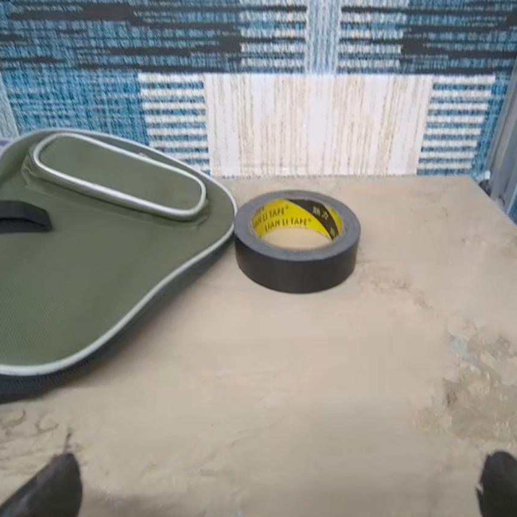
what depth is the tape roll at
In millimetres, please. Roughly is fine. around 313 millimetres
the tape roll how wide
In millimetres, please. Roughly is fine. around 97 millimetres
